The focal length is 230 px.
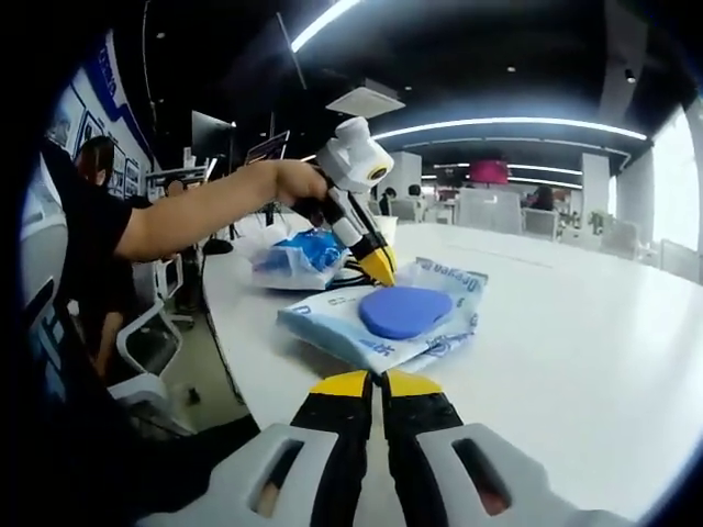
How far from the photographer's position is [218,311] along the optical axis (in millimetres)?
228

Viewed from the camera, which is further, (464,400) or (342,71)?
(342,71)

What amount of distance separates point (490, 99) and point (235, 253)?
3.879 meters

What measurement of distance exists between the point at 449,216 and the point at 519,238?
313.0 cm

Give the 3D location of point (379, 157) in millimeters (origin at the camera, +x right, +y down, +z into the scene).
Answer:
(6, -122, 239)

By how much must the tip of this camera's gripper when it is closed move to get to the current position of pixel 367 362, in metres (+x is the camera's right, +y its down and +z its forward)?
(-0.015, 0.001, 0.002)

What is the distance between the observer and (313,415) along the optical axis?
68mm

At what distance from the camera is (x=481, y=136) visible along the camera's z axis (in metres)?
4.011

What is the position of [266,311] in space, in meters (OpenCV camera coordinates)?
(-0.122, 0.050, 0.241)

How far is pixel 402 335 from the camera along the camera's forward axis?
0.171 m

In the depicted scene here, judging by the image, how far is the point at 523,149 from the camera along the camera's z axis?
379.4cm

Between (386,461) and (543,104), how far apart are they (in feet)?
13.611

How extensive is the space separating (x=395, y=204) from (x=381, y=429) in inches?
133.68

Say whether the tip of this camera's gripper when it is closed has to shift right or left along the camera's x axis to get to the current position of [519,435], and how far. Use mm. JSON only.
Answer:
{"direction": "right", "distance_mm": 71}

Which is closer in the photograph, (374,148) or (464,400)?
(464,400)

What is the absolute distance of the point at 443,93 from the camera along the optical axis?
8.920ft

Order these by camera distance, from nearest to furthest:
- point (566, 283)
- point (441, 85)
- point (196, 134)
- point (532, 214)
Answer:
point (566, 283), point (196, 134), point (532, 214), point (441, 85)

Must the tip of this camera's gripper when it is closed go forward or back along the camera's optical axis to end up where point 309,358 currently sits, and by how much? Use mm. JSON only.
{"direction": "forward", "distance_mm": 40}

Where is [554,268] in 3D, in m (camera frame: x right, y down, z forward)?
(0.417, 0.003, 0.425)

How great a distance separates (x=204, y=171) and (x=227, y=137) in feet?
11.339

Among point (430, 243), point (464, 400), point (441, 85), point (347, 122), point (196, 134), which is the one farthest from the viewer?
point (441, 85)

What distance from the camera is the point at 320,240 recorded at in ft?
1.065

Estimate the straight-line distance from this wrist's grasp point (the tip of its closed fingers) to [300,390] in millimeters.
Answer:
66

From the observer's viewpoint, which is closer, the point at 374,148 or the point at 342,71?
the point at 374,148

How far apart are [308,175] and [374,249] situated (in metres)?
0.116

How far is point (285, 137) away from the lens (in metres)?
0.701

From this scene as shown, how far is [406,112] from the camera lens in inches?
138.53
